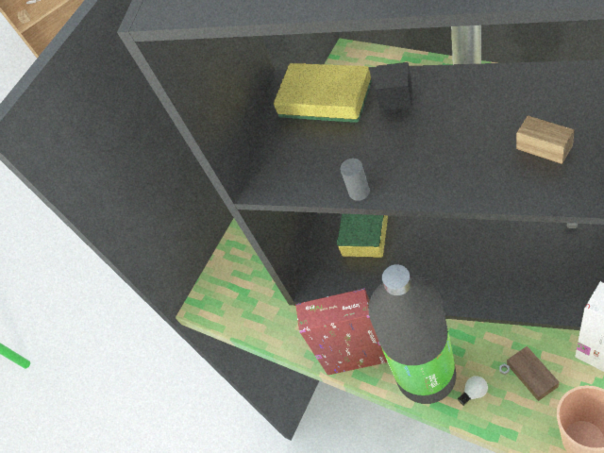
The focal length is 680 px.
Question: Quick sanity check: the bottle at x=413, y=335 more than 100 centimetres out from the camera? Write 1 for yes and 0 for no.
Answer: 0

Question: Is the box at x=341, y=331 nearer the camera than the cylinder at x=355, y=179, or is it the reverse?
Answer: the cylinder

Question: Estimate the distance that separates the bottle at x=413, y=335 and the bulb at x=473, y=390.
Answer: 22.0 centimetres

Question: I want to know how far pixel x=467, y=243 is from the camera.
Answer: 107.8 centimetres

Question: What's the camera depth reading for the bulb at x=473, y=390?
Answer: 94.1 centimetres

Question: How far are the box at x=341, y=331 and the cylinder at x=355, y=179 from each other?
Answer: 23.3 centimetres

